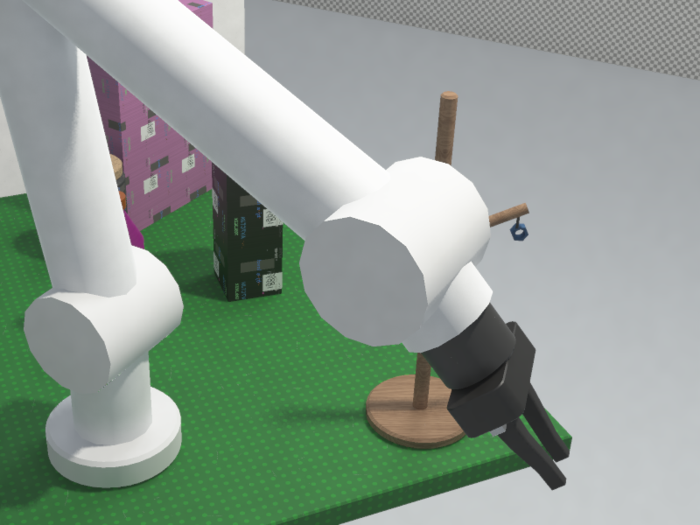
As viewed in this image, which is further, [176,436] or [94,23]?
[176,436]

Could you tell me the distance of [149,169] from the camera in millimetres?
1592

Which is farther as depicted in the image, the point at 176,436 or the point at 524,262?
the point at 524,262

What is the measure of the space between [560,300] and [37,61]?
2377 millimetres

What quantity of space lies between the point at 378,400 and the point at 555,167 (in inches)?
107.50

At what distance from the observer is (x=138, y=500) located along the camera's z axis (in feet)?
3.812

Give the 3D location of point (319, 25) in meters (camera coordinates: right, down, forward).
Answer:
(-0.130, -1.021, 4.978)

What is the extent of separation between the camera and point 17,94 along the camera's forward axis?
1.006m

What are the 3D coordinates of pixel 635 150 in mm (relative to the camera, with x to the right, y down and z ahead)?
(1001, -394, 4047)

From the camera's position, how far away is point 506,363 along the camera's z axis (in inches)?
35.04

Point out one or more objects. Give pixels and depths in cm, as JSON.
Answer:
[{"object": "box", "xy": [244, 241], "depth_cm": 143.8}]

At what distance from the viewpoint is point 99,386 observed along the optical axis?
1.105m

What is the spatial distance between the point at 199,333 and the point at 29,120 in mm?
462

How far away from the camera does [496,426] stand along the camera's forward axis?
88.0 cm

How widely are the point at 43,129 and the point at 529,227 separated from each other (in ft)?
8.698

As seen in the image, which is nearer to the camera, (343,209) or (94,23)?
(343,209)

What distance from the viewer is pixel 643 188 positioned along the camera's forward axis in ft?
12.456

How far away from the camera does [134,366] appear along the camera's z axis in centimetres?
114.5
